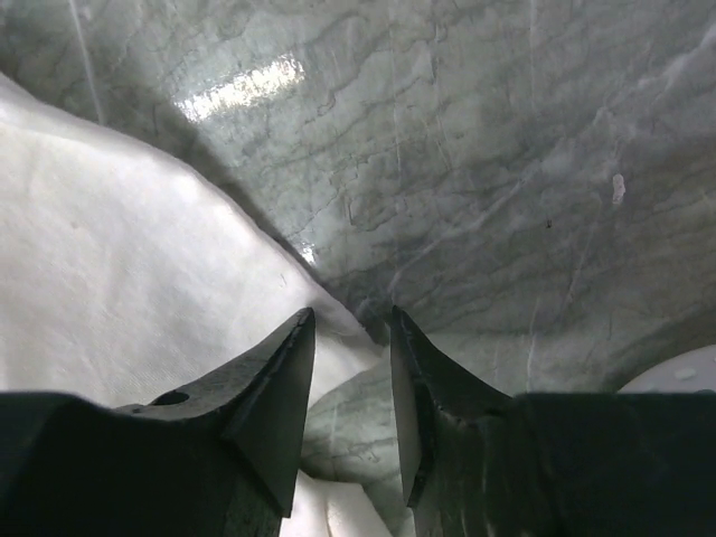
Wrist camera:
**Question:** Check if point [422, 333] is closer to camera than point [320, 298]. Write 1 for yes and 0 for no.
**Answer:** 1

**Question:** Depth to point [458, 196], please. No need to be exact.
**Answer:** Roughly 0.13 m

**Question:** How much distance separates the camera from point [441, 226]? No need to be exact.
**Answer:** Roughly 0.14 m

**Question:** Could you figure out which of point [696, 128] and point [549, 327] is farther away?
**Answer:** Point [549, 327]

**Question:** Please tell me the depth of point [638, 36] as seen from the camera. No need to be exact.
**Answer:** Roughly 0.11 m

